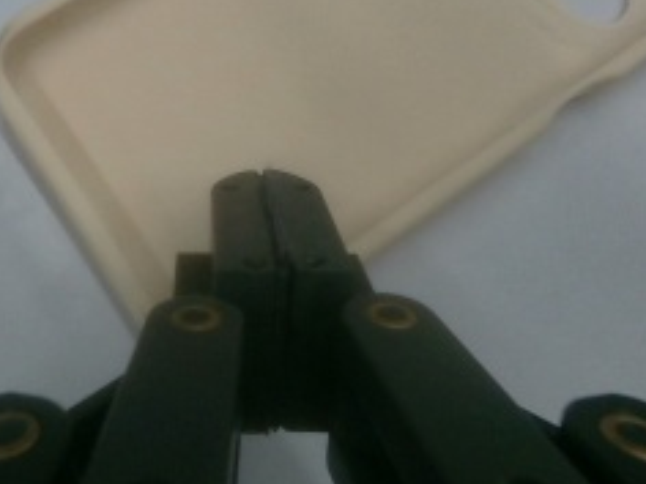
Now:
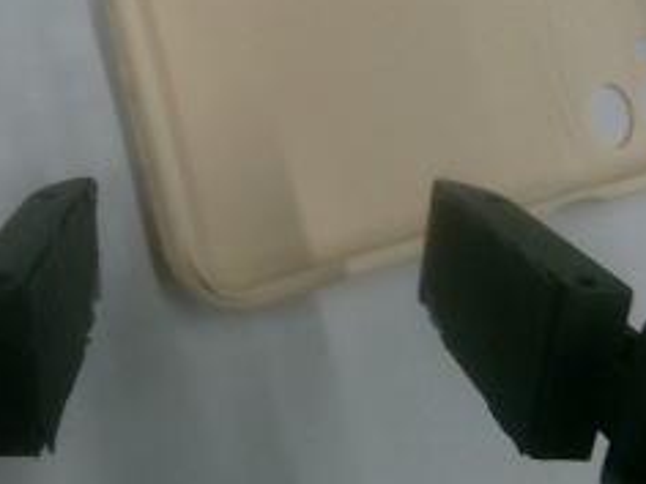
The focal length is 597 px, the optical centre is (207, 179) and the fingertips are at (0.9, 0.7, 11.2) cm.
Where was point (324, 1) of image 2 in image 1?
[215, 16]
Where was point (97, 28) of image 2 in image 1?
[6, 139]
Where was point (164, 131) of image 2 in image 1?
[84, 206]
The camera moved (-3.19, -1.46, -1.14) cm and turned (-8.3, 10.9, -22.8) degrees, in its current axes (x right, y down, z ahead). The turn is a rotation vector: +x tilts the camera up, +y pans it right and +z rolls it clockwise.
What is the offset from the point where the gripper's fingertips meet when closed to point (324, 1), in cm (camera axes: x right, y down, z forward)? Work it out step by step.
Match in image 1: (215, 16)
Lens distortion: small
Corrected for the turn = (215, 16) rotated by (8.3, -10.9, 22.8) degrees = (185, -86)
Disparity in x = 185 − 324 = -139 px
Pixels from centre = 185 − 207 = -22 px
Depth = (focal length × move right − pixels from centre × move ahead) / disparity = (597 × (-3.19) − (-22) × (-1.14)) / (-139) = (-1904.43 − 25.08) / (-139) = -1929.51 / (-139) = 13.9 cm
Right of the camera = (x − centre x) × depth / focal length = (324 − 207) × 13.9 / 597 = 2.7 cm
Down from the camera = (y − centre y) × depth / focal length = (1 − 179) × 13.9 / 597 = -4.1 cm
From the fingertips = (right, down, depth) − fingertips = (2.7, -4.1, 13.9) − (0.9, 0.7, 11.2) = (1.8, -4.8, 2.7) cm
If I closed now, would that point be between the fingertips? no
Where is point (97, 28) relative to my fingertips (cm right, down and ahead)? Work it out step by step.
Match in image 1: (6, 139)
Lens distortion: small
Corrected for the turn = (6, 139) rotated by (8.3, -10.9, 22.8) degrees = (-82, -63)
Disparity in x = -82 − 97 = -179 px
Pixels from centre = -82 − 207 = -289 px
Depth = (focal length × move right − pixels from centre × move ahead) / disparity = (597 × (-3.19) − (-289) × (-1.14)) / (-179) = (-1904.43 − 329.46) / (-179) = -2233.89 / (-179) = 12.5 cm
Right of the camera = (x − centre x) × depth / focal length = (97 − 207) × 12.5 / 597 = -2.3 cm
Down from the camera = (y − centre y) × depth / focal length = (28 − 179) × 12.5 / 597 = -3.2 cm
From the fingertips = (right, down, depth) − fingertips = (-2.3, -3.2, 12.5) − (0.9, 0.7, 11.2) = (-3.2, -3.9, 1.3) cm
If I closed now, would that point be between the fingertips? no
